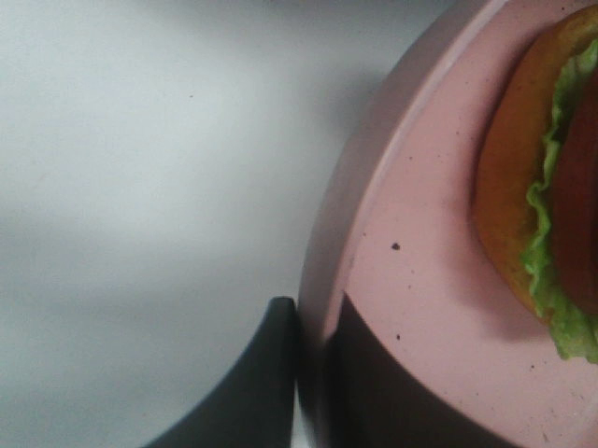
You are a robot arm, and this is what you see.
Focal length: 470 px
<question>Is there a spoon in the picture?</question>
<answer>No, there isn't.</answer>
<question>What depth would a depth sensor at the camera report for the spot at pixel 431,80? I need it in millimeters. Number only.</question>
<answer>88</answer>
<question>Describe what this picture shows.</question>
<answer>A close view of a pink plate holding what looks like a burger or sandwich with green lettuce, with dark gripper tips at the plate's rim and a pale grey surface behind.</answer>
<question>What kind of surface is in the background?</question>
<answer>It is a plain, pale grey surface.</answer>
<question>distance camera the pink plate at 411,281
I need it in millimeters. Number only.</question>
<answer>133</answer>
